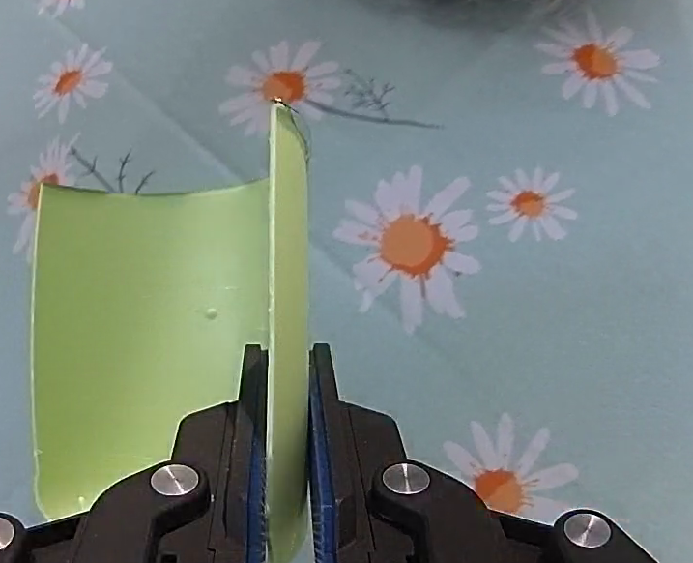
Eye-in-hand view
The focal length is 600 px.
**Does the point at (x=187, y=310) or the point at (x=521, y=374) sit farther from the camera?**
the point at (x=521, y=374)

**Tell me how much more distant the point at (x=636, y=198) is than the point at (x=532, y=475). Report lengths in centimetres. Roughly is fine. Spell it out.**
three centimetres

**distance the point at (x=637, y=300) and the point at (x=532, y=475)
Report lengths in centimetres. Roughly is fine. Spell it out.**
eight centimetres

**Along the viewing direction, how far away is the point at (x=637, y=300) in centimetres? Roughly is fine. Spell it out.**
twenty-two centimetres

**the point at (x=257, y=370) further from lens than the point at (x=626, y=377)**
no

